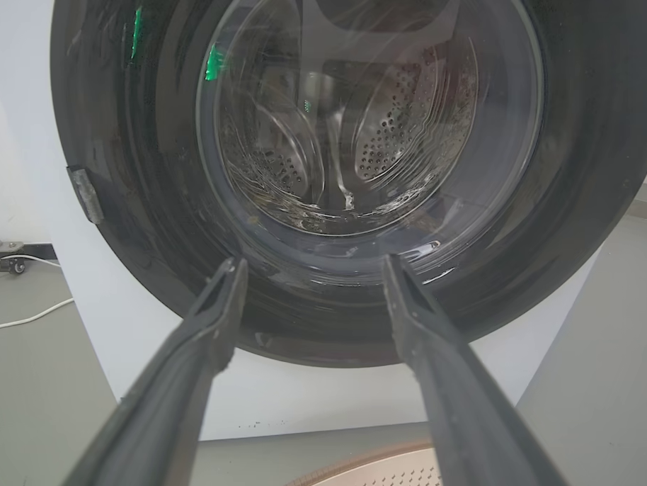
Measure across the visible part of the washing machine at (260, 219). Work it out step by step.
Actual size ≈ 54.0 cm
Edge pixels: (45, 219), (618, 219)
Size in pixels = 618 − 45 = 573 px
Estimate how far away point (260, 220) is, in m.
0.377
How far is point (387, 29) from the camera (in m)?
0.305
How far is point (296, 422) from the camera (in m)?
0.520
